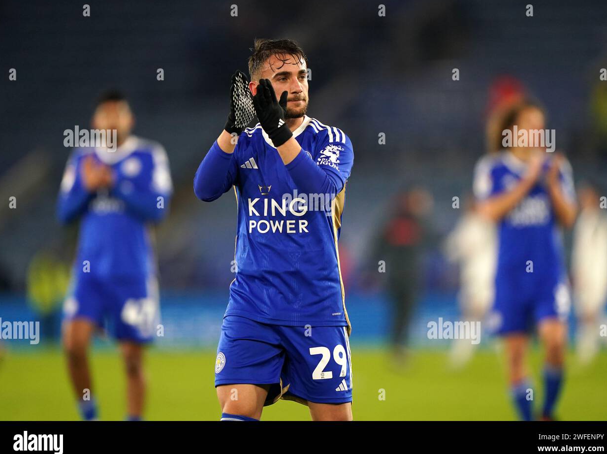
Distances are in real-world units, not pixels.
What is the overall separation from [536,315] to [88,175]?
338 centimetres

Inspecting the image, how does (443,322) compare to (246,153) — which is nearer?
(246,153)

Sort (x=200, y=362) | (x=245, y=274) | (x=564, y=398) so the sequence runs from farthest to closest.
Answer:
1. (x=200, y=362)
2. (x=564, y=398)
3. (x=245, y=274)

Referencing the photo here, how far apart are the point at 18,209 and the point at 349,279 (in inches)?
228

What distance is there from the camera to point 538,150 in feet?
20.8

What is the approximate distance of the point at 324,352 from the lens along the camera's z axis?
3.44 meters

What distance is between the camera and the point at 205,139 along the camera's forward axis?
15.5 meters

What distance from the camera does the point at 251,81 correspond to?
3.66 metres

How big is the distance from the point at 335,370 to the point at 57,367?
7335 mm

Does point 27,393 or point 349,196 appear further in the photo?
point 349,196

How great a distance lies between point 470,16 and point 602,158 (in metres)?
3.79

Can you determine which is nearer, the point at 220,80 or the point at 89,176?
the point at 89,176

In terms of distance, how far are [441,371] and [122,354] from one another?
4745 mm

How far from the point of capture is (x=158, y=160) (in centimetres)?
638

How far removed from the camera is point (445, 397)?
783 centimetres

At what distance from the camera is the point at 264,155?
3.55 meters

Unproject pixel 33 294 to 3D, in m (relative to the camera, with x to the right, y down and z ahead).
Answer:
(-3.71, 0.93, 11.58)

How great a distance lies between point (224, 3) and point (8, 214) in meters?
5.64

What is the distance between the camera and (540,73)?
1547cm

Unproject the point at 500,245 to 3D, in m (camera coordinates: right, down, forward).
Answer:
(1.48, 0.14, 6.33)

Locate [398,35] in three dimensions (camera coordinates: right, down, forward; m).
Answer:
(1.78, -3.60, 15.80)

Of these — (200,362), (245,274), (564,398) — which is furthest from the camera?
(200,362)

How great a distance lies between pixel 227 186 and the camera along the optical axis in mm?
3496
